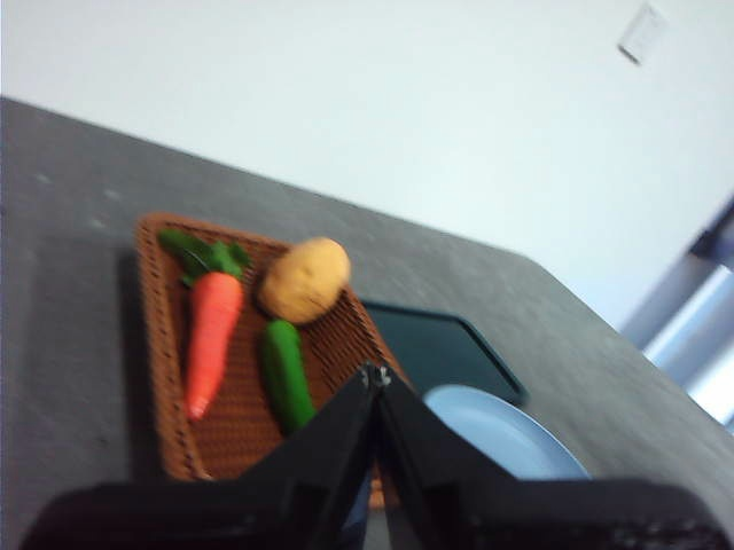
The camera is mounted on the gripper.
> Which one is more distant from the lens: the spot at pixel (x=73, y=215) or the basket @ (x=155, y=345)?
The spot at pixel (x=73, y=215).
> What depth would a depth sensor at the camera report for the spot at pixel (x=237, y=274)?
470mm.
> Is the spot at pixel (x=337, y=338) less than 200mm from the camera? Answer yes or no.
No.
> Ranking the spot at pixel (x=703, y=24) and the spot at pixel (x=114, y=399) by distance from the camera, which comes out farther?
The spot at pixel (x=703, y=24).
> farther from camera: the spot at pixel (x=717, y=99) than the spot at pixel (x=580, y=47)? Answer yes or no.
Yes.
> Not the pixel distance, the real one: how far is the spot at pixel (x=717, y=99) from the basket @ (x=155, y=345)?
1332mm.
